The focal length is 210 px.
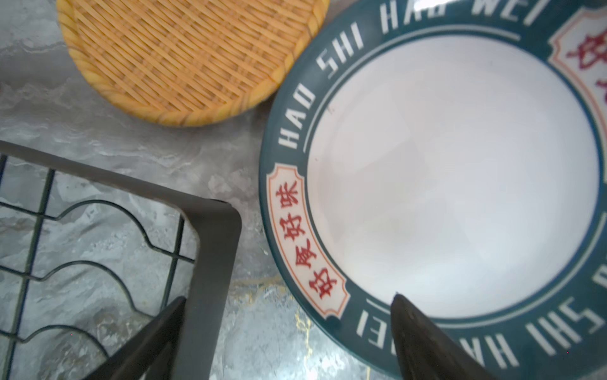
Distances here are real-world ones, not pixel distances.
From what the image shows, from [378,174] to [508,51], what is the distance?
0.088 metres

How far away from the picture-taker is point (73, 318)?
0.152 metres

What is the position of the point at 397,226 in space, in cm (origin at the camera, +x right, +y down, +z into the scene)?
(6.9, 2.4, 13.4)

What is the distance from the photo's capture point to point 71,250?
15.4 cm

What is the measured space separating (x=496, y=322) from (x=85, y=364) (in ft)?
0.866

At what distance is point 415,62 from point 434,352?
5.25 inches

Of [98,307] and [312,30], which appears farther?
[98,307]

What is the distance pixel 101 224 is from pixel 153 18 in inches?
5.47

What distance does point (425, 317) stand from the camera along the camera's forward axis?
0.077 m

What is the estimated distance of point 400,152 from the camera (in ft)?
0.439

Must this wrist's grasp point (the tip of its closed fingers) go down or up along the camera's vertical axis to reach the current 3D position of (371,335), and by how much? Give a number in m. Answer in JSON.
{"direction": "down", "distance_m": 0.027}

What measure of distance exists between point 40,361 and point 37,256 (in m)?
0.071

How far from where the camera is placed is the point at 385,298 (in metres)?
0.126

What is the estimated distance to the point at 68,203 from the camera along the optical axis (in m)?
0.156

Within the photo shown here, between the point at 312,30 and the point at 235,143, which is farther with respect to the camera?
the point at 235,143

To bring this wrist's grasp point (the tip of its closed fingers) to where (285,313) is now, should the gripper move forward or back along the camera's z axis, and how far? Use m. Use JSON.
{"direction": "forward", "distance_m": 0.044}

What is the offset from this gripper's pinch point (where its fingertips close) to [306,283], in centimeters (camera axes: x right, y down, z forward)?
(1.1, 0.2, 2.7)

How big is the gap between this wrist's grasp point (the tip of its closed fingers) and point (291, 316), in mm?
52

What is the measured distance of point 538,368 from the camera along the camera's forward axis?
0.105 m

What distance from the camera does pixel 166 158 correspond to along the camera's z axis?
0.149 metres

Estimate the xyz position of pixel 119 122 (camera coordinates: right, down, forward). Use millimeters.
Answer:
(-122, -44, 154)

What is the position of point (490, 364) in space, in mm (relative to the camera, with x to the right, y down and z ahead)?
(105, 86, 110)

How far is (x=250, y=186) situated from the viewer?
143mm

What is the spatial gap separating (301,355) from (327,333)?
0.036 metres

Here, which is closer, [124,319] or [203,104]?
[203,104]
